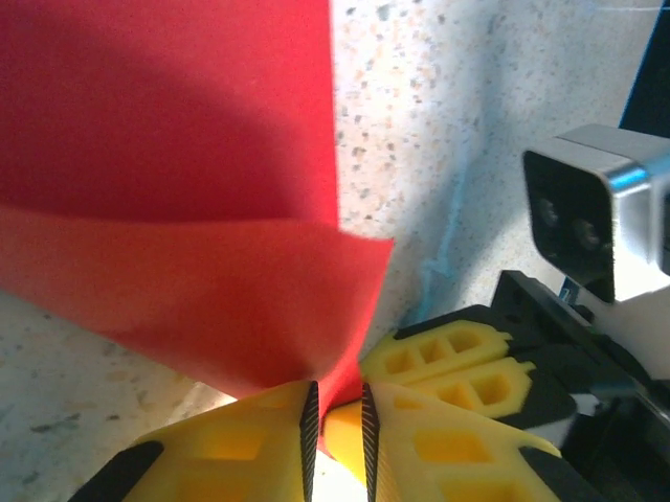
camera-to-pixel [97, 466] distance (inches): 2.9
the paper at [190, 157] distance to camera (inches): 2.5
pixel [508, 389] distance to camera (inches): 4.7
